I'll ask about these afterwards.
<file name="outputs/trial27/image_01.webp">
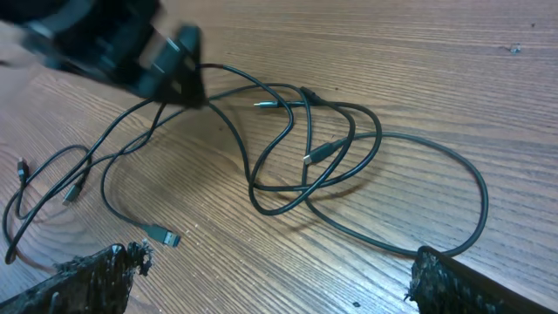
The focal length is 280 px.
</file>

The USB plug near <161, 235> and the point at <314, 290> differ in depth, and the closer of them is the point at <314, 290>.
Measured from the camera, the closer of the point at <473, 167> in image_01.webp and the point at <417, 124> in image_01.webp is the point at <473, 167> in image_01.webp.
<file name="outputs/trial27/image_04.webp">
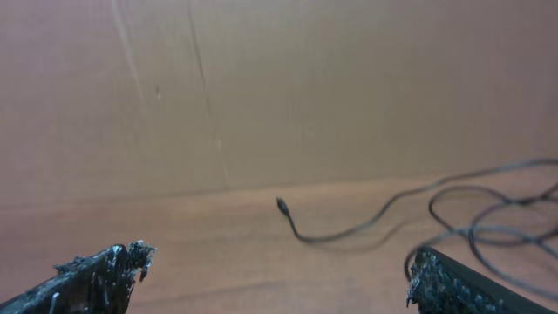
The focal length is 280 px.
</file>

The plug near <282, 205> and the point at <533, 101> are 0.48 m apart.
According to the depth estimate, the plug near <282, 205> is 0.52 m from the camera.
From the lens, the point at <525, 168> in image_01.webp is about 0.21 m away.
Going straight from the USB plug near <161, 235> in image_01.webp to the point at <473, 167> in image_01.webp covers 0.30 m.
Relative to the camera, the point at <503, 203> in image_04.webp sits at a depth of 0.45 m.
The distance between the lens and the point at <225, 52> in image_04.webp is 0.52 m.
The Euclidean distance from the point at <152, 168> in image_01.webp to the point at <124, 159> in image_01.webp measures 0.06 m.
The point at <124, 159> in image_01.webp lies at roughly 0.39 m from the camera.
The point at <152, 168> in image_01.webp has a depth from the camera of 0.36 m.
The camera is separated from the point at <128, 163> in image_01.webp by 0.38 m.
